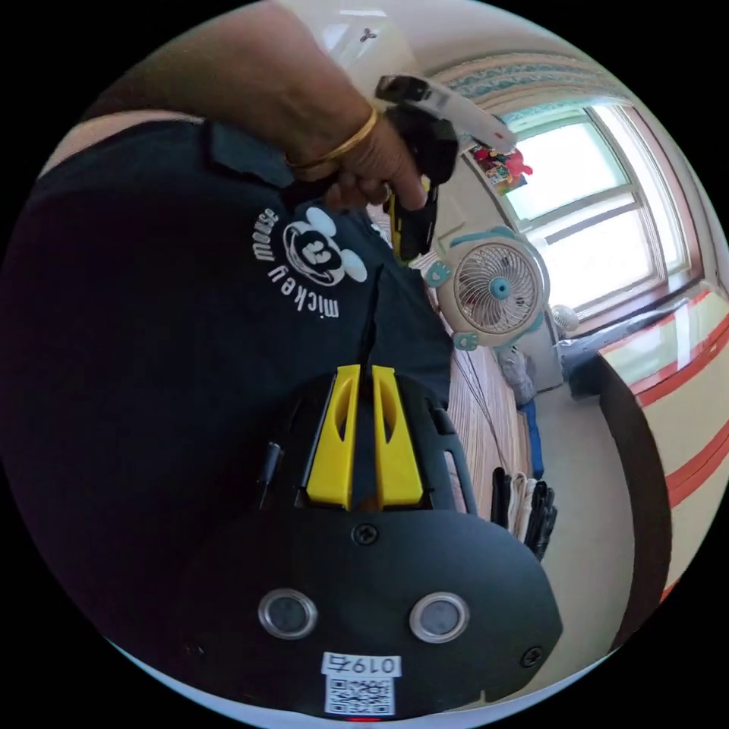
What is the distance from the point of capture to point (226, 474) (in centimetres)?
15.3

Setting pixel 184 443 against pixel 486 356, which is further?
pixel 486 356

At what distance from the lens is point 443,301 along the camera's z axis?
2.414 feet

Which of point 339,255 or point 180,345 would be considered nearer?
point 180,345

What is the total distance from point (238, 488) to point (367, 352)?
25.8cm

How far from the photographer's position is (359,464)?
0.269 meters

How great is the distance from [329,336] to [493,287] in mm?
649

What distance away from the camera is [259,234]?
0.239 m

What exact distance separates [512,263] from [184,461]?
3.181 feet

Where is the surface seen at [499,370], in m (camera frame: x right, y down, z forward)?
(1.209, 0.015, 1.740)

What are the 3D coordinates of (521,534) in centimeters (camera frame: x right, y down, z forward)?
(50.0, 53.4, 45.6)

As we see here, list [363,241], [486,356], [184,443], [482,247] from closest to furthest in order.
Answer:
1. [184,443]
2. [363,241]
3. [482,247]
4. [486,356]

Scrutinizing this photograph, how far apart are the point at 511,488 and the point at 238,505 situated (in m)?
0.857

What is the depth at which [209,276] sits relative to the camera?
0.183m

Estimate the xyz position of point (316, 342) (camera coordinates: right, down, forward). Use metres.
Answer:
(-0.067, -0.035, 0.274)

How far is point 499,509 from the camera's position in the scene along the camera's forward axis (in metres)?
0.568

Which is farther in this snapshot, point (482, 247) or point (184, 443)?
point (482, 247)

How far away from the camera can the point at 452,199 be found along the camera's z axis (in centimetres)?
152.0

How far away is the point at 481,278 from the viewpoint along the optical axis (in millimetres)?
662

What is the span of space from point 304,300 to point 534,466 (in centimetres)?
217.2

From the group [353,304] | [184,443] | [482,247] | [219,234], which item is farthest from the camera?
[482,247]

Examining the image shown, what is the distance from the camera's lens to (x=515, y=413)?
159.4 cm

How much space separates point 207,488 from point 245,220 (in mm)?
322
